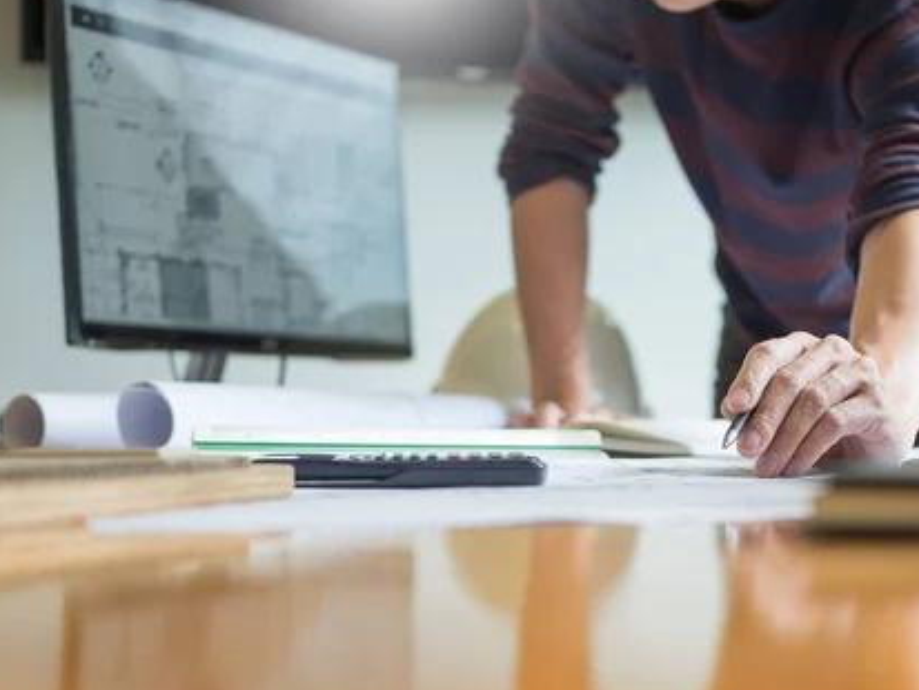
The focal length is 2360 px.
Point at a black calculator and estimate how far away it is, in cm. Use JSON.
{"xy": [408, 470], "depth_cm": 136.9}
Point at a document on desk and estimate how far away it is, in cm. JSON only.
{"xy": [528, 506], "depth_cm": 119.3}
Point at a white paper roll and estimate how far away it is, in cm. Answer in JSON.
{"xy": [283, 408], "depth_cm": 200.0}
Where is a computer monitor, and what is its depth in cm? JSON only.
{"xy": [221, 181], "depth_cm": 252.4}
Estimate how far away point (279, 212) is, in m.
2.61
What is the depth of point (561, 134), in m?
2.48
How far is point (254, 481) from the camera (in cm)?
124.5
